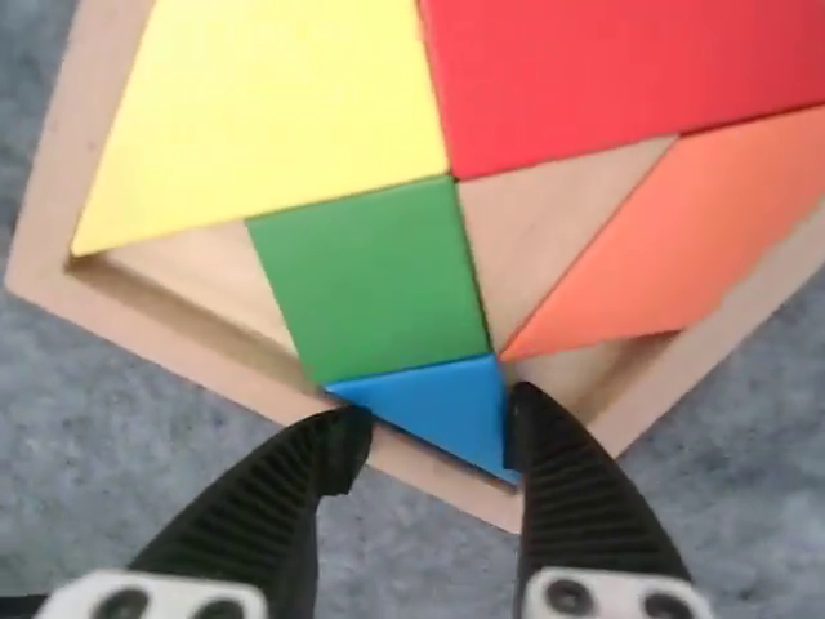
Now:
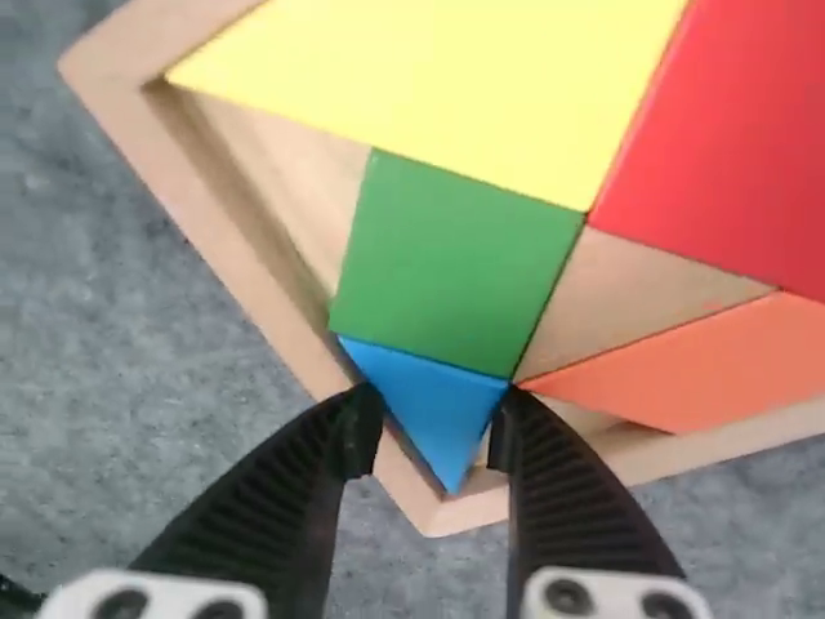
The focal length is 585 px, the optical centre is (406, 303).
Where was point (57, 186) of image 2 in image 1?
out of view
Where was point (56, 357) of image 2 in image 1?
out of view
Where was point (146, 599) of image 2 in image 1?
on the gripper
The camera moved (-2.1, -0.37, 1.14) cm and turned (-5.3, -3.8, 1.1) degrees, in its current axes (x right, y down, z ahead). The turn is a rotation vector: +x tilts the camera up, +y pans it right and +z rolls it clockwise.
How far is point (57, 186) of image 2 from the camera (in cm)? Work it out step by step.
Match in image 1: out of view, so can't triangulate
Depth by eye ≈ 10.3 cm
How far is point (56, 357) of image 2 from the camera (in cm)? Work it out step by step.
Match in image 1: out of view, so can't triangulate
Depth by eye ≈ 12.5 cm
